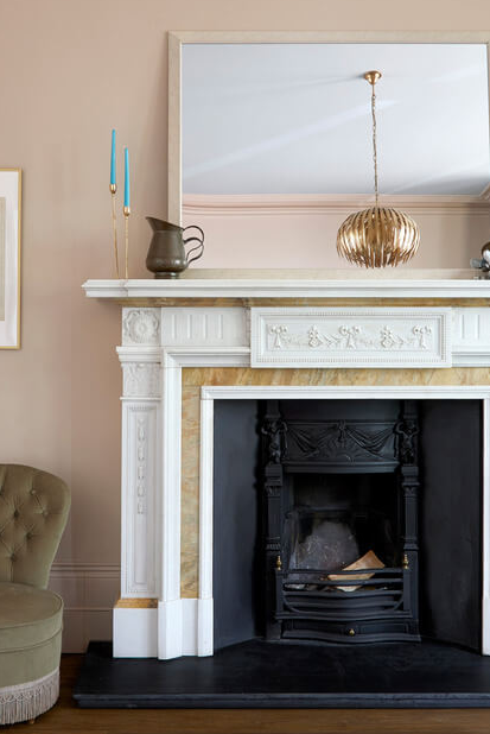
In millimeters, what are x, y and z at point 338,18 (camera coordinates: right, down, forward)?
(383, -1426, 3227)

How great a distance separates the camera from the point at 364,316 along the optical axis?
3.06m

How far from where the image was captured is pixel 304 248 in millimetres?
3193

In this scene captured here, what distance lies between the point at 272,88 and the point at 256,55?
15cm

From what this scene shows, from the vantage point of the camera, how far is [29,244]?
323 centimetres

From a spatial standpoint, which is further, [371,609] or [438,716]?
[371,609]

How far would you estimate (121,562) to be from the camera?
10.4ft

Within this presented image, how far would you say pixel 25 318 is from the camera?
10.7 feet

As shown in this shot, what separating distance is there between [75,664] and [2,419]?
1.00 m

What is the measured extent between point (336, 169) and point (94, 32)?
1140 millimetres

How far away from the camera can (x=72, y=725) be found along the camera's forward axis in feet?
8.77

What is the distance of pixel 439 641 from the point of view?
3296mm

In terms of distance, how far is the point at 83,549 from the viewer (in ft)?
10.9

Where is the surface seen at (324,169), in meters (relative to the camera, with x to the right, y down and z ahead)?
(0.32, -0.79, 3.17)

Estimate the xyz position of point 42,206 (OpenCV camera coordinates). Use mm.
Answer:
(-833, -661, 3228)

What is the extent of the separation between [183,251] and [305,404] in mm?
781

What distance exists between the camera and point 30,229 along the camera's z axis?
10.6 feet

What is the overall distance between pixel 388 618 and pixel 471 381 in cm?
100

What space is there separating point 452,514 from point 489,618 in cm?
40
